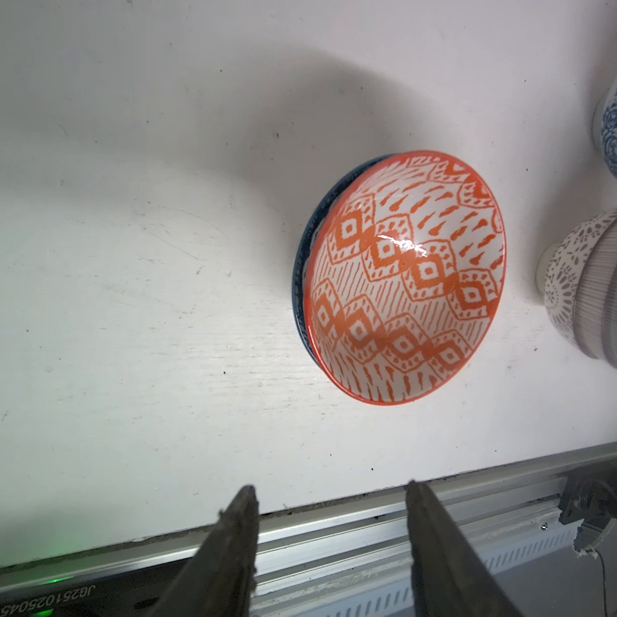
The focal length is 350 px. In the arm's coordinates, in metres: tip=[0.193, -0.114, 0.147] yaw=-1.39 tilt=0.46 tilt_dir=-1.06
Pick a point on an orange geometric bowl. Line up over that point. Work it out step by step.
Orange geometric bowl: pixel (405, 278)
Where the gripper would land: (241, 324)
Gap right in the image ≈ 0.101 m
Gap up in the image ≈ 0.022 m
Image right, in the arm's axes = (cos(yaw), sin(yaw)) = (cos(-1.39), sin(-1.39)) = (0.180, -0.984)
Image up, in the arm's axes = (-sin(yaw), cos(yaw)) = (0.984, 0.180)
Move = gap right * image right + gap up * image up = 0.101 * (0.180, -0.984) + 0.022 * (0.984, 0.180) = (0.040, -0.095) m
New position = tip + move = (0.193, -0.114) + (0.040, -0.095) = (0.233, -0.209) m
Distance to move = sqrt(0.040^2 + (-0.095)^2) = 0.103 m
Already lined up (within 0.02 m)? 0.103 >= 0.02, so no
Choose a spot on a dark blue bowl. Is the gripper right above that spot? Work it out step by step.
Dark blue bowl: pixel (303, 256)
Where the gripper would land: (241, 324)
Gap right in the image ≈ 0.020 m
Gap up in the image ≈ 0.048 m
Image right, in the arm's axes = (cos(yaw), sin(yaw)) = (cos(-1.39), sin(-1.39)) = (0.180, -0.984)
Image up, in the arm's axes = (-sin(yaw), cos(yaw)) = (0.984, 0.180)
Move = gap right * image right + gap up * image up = 0.020 * (0.180, -0.984) + 0.048 * (0.984, 0.180) = (0.051, -0.011) m
New position = tip + move = (0.193, -0.114) + (0.051, -0.011) = (0.244, -0.125) m
Distance to move = sqrt(0.051^2 + (-0.011)^2) = 0.052 m
Lined up (within 0.02 m)? 0.052 >= 0.02, so no
